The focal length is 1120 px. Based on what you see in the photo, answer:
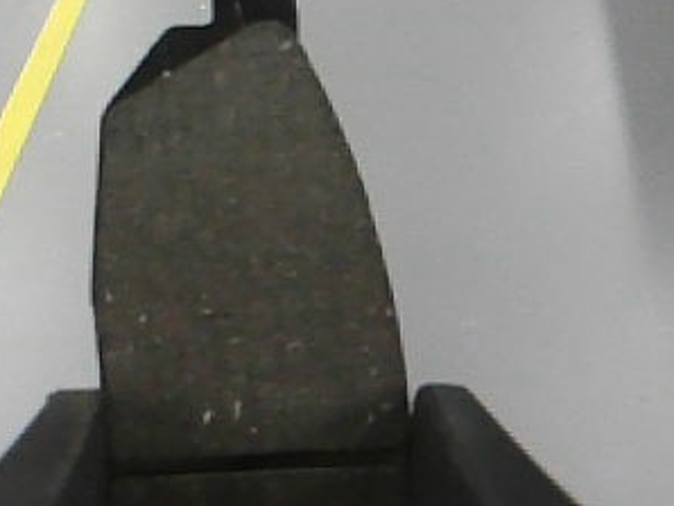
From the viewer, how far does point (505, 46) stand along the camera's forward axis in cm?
203.5

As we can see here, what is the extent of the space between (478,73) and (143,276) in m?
1.888

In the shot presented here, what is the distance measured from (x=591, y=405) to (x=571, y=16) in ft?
3.061

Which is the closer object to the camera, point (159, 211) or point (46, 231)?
point (159, 211)

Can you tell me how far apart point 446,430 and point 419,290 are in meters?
1.465

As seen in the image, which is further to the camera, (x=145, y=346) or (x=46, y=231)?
(x=46, y=231)

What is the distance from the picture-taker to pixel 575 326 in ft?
5.099

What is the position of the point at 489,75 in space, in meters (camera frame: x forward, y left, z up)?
(1.968, -0.267, 0.311)

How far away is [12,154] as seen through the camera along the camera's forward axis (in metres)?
1.711

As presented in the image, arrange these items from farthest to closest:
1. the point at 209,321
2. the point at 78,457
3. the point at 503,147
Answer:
the point at 503,147 > the point at 209,321 > the point at 78,457

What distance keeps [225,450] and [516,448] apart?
32 millimetres

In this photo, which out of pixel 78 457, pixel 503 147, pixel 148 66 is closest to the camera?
pixel 78 457

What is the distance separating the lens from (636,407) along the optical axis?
1.460m

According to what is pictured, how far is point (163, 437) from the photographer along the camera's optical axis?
0.409 ft

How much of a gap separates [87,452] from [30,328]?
1402 mm

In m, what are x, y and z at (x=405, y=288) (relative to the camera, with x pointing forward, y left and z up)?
(1.578, -0.096, -0.049)

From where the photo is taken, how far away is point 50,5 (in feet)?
6.640

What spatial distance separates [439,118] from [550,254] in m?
0.340

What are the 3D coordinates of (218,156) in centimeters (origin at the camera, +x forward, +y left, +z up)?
(13.6, 1.5, 1.2)

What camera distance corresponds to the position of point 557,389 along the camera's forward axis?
147.1cm

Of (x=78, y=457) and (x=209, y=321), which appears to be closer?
(x=78, y=457)

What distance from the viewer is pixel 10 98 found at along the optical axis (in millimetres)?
1814

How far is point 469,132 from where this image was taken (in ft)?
6.061
